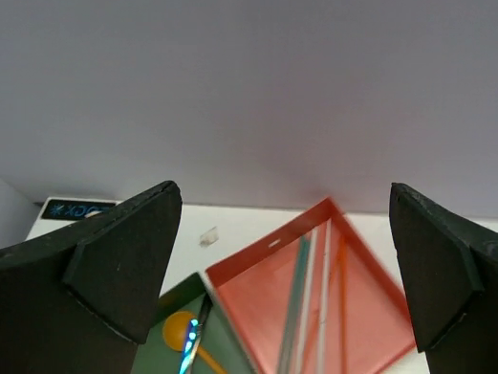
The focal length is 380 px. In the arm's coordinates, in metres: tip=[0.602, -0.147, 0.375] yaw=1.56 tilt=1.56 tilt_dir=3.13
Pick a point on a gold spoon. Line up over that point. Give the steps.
Gold spoon: pixel (177, 323)
Spot straight below the gripper: (298, 357)
Gap right in the image ≈ -0.147 m
Gap up in the image ≈ 0.033 m
Image right, in the arm's axes = (cos(yaw), sin(yaw)) = (cos(1.56), sin(1.56)) = (0.011, 1.000)
Image up, in the arm's axes = (-sin(yaw), cos(yaw)) = (-1.000, 0.011)
Move = gap right * image right + gap up * image up = -0.147 * (0.011, 1.000) + 0.033 * (-1.000, 0.011) = (-0.035, -0.147) m
Target = tip + move = (0.602, -0.147) + (-0.035, -0.147) = (0.567, -0.294) m
Length of the move = sqrt((-0.035)^2 + (-0.147)^2) = 0.151 m
Lined up to begin with (within 0.02 m)? 0.151 >= 0.02, so no
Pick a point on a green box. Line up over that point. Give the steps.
Green box: pixel (154, 359)
Spot straight below the gripper: (298, 357)
Gap right in the image ≈ -0.171 m
Gap up in the image ≈ -0.003 m
Image right, in the arm's axes = (cos(yaw), sin(yaw)) = (cos(1.56), sin(1.56)) = (0.011, 1.000)
Image up, in the arm's axes = (-sin(yaw), cos(yaw)) = (-1.000, 0.011)
Move = gap right * image right + gap up * image up = -0.171 * (0.011, 1.000) + (-0.003) * (-1.000, 0.011) = (0.001, -0.171) m
Target = tip + move = (0.602, -0.147) + (0.001, -0.171) = (0.603, -0.318) m
Length of the move = sqrt(0.001^2 + (-0.171)^2) = 0.171 m
Lined up to begin with (within 0.02 m)? 0.171 >= 0.02, so no
